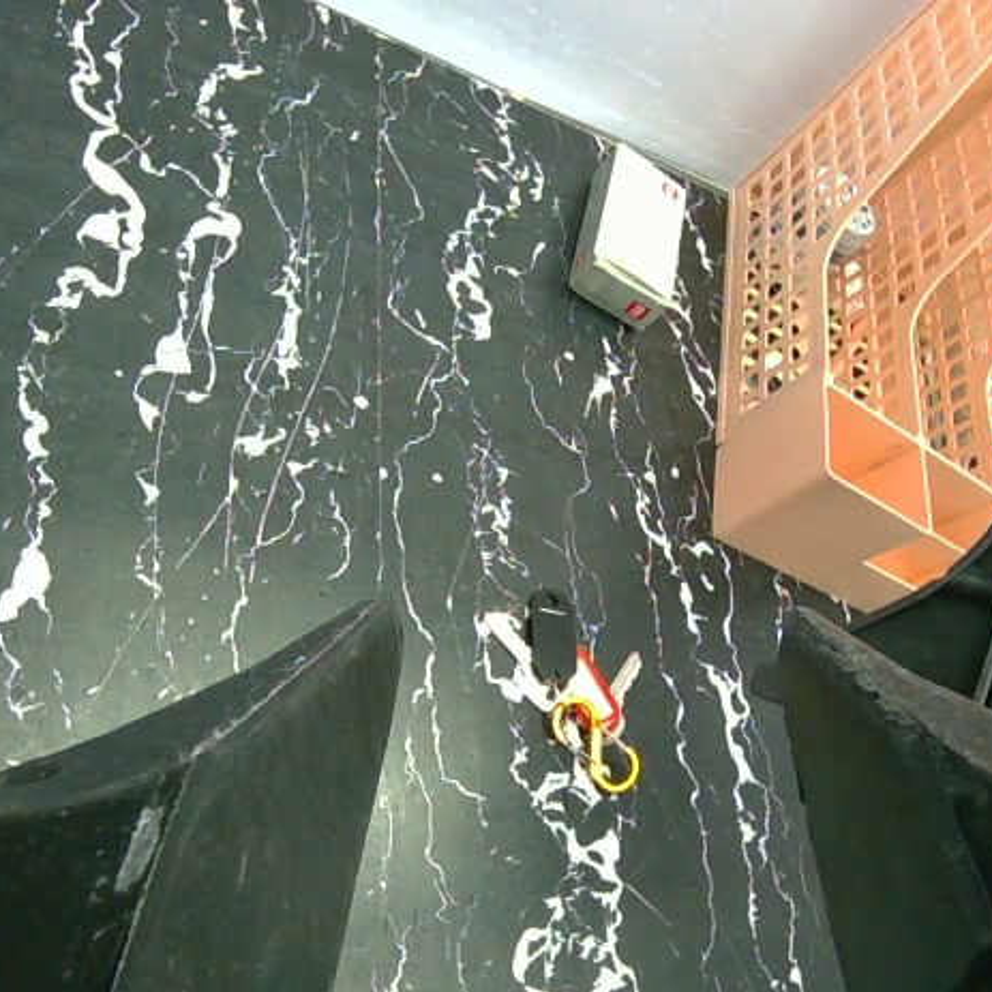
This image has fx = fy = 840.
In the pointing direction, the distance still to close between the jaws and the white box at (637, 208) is 39.3 centimetres.
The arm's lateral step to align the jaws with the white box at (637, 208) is 2.5 centimetres right.
